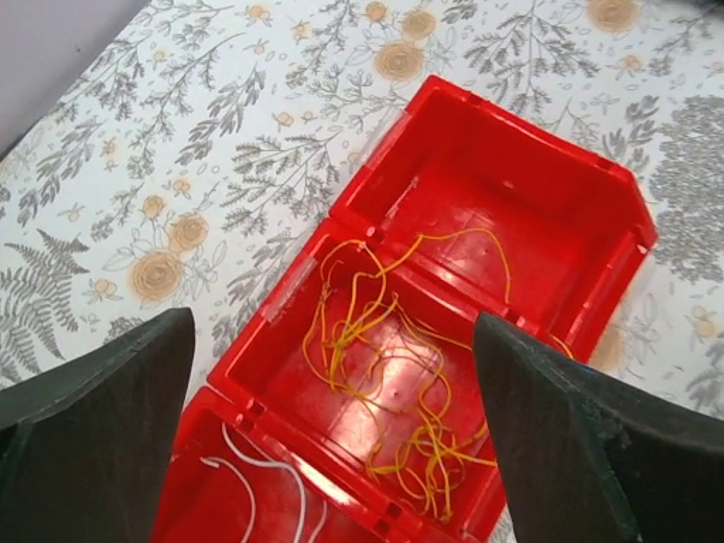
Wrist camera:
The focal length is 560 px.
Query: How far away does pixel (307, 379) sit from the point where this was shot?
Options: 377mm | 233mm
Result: 377mm
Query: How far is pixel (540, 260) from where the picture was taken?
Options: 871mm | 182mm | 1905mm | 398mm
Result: 398mm
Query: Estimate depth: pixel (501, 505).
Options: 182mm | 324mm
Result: 324mm
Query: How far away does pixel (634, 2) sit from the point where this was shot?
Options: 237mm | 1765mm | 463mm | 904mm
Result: 463mm
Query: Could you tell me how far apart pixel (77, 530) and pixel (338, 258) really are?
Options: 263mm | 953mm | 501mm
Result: 263mm
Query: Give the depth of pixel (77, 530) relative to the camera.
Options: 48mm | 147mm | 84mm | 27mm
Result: 84mm
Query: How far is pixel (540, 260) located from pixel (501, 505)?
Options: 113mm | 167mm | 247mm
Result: 167mm
